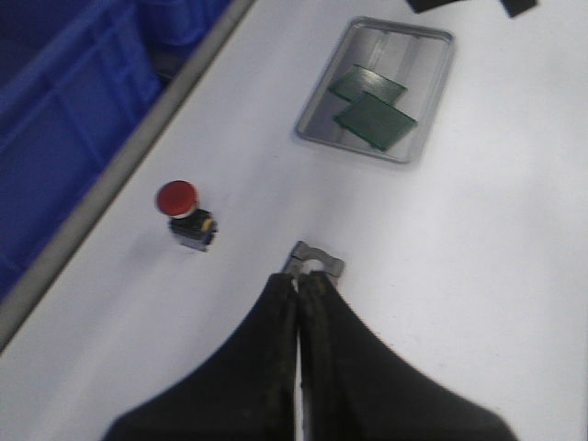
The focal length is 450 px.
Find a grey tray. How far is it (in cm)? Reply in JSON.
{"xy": [409, 54], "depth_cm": 60.7}
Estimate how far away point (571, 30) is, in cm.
60.2
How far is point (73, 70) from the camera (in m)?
0.405
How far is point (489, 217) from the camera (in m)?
0.454
